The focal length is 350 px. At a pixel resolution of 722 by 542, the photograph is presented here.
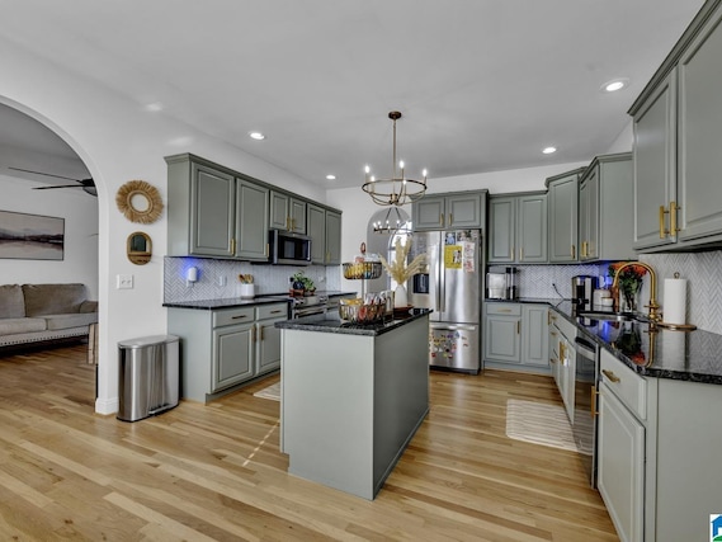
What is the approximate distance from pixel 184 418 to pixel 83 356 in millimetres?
3154

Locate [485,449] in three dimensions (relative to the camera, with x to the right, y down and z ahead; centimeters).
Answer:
(87, 124, 236)

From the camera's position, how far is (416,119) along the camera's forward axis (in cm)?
331

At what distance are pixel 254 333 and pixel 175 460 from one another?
60.5 inches

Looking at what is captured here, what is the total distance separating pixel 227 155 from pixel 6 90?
6.25 ft

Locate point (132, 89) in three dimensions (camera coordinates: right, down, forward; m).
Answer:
(-1.91, -1.52, 2.99)

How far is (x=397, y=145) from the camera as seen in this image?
3.97m

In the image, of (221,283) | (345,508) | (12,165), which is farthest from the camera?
(12,165)

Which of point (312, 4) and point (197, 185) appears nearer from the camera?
point (312, 4)

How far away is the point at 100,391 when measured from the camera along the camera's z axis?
3008 millimetres

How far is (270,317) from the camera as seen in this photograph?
393cm

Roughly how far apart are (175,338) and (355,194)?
3636 mm

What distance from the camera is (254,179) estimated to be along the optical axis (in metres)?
4.02

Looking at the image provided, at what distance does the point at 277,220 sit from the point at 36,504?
3230 mm

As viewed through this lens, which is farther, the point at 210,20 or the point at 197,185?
the point at 197,185

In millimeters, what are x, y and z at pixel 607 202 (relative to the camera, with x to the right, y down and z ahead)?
(2176, -604, 2957)

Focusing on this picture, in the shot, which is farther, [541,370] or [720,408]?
[541,370]

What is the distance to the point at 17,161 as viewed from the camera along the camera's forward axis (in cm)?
479

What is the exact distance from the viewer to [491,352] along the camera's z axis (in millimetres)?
4379

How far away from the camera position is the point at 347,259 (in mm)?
5949

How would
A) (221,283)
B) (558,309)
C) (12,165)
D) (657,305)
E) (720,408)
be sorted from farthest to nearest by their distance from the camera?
(12,165) > (221,283) > (558,309) > (657,305) > (720,408)

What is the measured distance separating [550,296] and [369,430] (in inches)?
145

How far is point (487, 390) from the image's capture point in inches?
142
